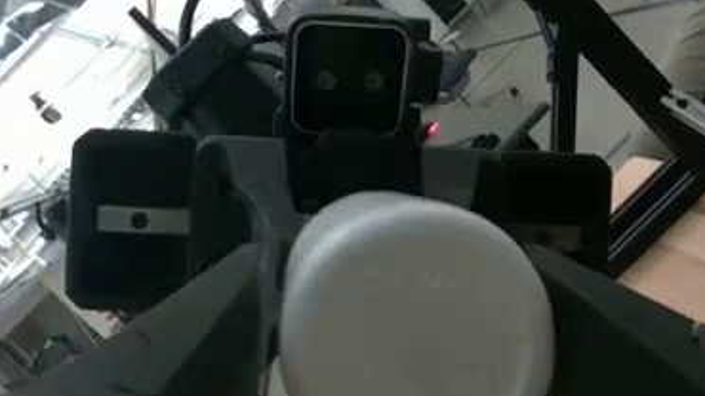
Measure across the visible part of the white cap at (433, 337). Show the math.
Actual size ~ 3.8 cm
Opposite edges: (281, 337), (553, 337)
Apparent size = 553 - 281 = 272 px
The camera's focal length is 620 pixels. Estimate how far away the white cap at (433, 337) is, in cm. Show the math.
Distance = focal length * actual size / apparent size = 620 * 3.8 / 272 = 8.7 cm
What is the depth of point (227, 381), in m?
0.080
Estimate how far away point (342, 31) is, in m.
0.225
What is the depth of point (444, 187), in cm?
19.6
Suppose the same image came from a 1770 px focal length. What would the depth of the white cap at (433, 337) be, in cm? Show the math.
Distance = focal length * actual size / apparent size = 1770 * 3.8 / 272 = 24.7 cm
